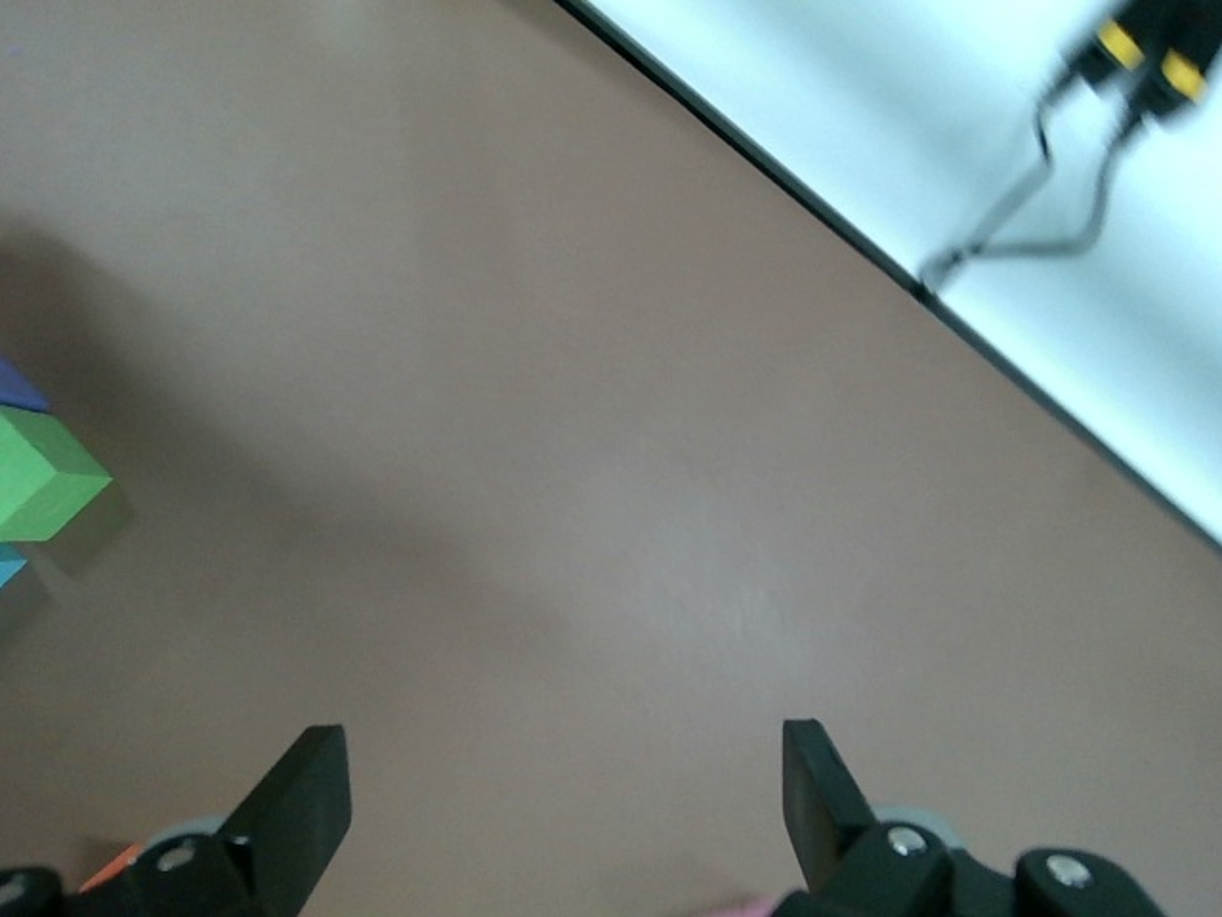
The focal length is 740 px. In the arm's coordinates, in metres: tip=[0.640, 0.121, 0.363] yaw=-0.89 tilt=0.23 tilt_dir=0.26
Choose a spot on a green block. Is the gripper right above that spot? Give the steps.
Green block: at (48, 472)
Going straight down, the gripper lands at: (548, 592)
Gap right in the image ≈ -0.302 m
Gap up in the image ≈ 0.084 m
Image right, in the arm's axes = (cos(yaw), sin(yaw)) = (cos(-0.89), sin(-0.89)) = (0.629, -0.777)
Image up, in the arm's axes = (-sin(yaw), cos(yaw)) = (0.777, 0.629)
Move = gap right * image right + gap up * image up = -0.302 * (0.629, -0.777) + 0.084 * (0.777, 0.629) = (-0.125, 0.287) m
Goal = tip + move = (0.640, 0.121) + (-0.125, 0.287) = (0.515, 0.408) m
Length of the move = sqrt((-0.125)^2 + 0.287^2) = 0.313 m
Lined up (within 0.02 m)? 0.313 >= 0.02, so no
